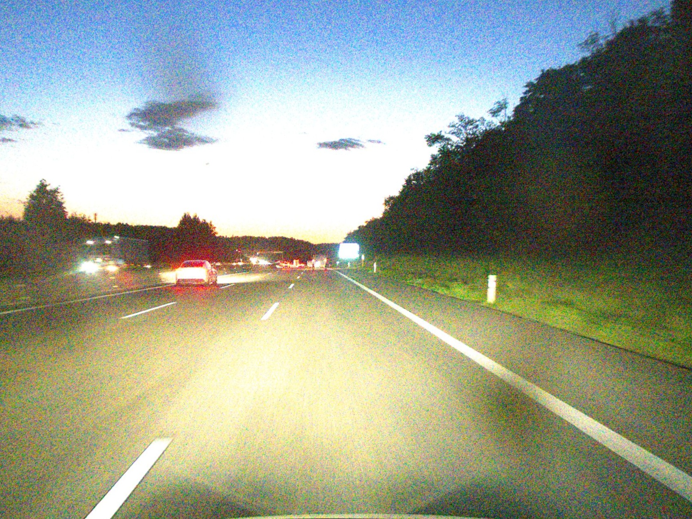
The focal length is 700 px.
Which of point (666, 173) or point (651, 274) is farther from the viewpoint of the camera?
point (666, 173)

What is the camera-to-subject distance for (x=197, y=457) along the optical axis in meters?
5.37

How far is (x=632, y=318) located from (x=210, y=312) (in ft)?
35.5

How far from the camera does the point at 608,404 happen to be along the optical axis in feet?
25.2

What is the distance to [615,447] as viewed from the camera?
589 cm

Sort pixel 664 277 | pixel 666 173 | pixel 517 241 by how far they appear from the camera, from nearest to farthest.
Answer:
pixel 664 277
pixel 666 173
pixel 517 241

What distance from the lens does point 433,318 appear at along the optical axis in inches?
723

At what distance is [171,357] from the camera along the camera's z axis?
34.7 feet

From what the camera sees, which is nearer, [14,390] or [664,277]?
[14,390]

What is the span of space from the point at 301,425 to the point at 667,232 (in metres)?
22.0

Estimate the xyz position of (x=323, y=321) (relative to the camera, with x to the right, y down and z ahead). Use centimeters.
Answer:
(-55, 144, 1699)

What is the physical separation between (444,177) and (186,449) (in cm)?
7218

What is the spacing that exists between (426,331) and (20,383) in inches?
346

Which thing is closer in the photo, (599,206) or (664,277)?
(664,277)

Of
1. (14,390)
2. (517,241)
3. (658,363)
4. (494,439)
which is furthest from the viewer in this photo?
(517,241)

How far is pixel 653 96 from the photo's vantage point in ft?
161

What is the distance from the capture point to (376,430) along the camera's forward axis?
6311mm

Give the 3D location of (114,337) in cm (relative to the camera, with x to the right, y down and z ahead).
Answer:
(-436, 141, 1308)

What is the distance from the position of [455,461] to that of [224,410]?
267cm

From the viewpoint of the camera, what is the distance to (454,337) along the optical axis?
13996mm

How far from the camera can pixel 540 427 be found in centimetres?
657

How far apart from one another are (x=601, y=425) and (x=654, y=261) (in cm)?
1844

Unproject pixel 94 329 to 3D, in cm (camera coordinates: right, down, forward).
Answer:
(-526, 140, 1449)
